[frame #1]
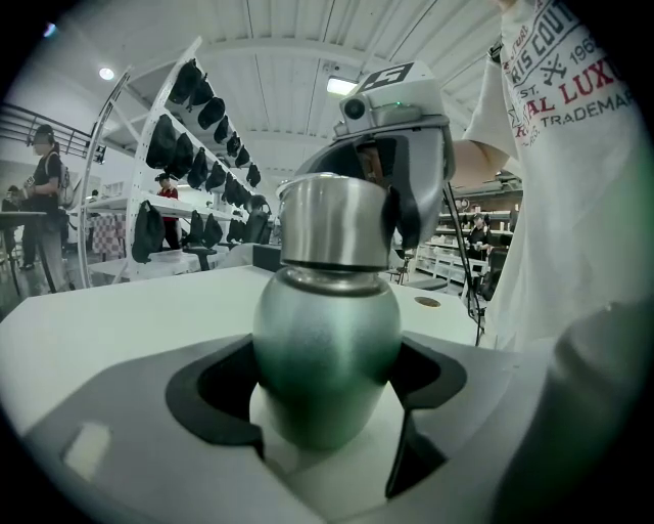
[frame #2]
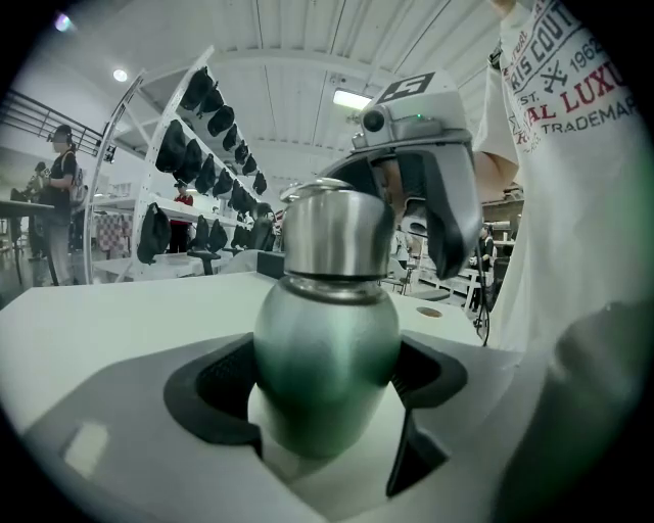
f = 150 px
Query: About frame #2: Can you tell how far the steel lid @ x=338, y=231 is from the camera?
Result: About 0.2ft
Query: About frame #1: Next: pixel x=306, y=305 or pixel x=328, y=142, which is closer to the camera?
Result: Pixel x=306, y=305
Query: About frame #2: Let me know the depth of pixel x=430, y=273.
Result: About 13.5ft
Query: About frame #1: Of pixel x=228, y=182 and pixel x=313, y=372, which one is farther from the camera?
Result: Pixel x=228, y=182
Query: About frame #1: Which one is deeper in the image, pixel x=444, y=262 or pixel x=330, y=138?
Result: Pixel x=444, y=262
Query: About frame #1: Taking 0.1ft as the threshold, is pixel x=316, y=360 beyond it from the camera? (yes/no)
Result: Yes
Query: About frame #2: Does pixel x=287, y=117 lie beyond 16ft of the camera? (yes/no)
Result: No
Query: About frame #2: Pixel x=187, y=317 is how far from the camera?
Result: About 0.6ft
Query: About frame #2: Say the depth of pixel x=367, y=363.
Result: About 0.2ft
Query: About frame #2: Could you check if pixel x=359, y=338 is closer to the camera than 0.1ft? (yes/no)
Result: No
